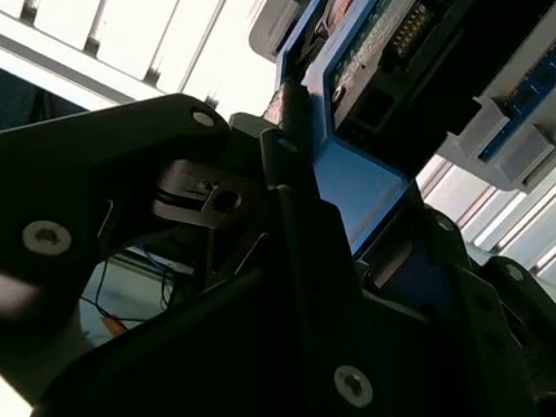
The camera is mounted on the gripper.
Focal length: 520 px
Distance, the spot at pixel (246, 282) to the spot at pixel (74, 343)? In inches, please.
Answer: about 1.1 in
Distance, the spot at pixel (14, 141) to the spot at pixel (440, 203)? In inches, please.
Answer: about 12.5 in
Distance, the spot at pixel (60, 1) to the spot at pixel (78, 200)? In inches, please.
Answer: about 10.5 in
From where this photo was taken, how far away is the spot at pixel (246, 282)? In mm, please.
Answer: about 87 mm
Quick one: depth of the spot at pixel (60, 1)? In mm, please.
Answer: about 299 mm
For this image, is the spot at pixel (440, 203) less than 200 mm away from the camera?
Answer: no
